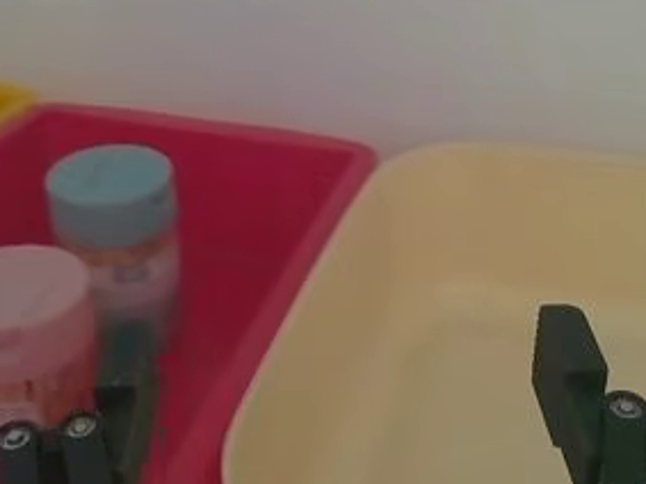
**Which has the larger depth value, pixel (231, 446) or pixel (270, 55)? Answer in JSON.**
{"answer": "pixel (270, 55)"}

**Which has the larger depth value, pixel (165, 42) or pixel (103, 320)? Answer in JSON.**
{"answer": "pixel (165, 42)"}

**Which has the larger depth value, pixel (53, 7) or pixel (311, 160)? Answer in JSON.**
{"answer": "pixel (53, 7)"}

**Compute the depth of pixel (391, 46) in camera coordinates. Measure in inches. Round it. Answer in JSON.**
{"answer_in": 17}

**Quick check: how far is pixel (270, 55) from pixel (231, 446) (inches)? Round it. Answer in JSON.**
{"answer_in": 11}

**I'm wondering how far pixel (311, 160) is from pixel (53, 7). Measure in inches. Round it. Answer in JSON.**
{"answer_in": 7}

**What's the 3D distance pixel (103, 320) to pixel (391, 46) (inches)? Round it. Answer in JSON.**
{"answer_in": 7}

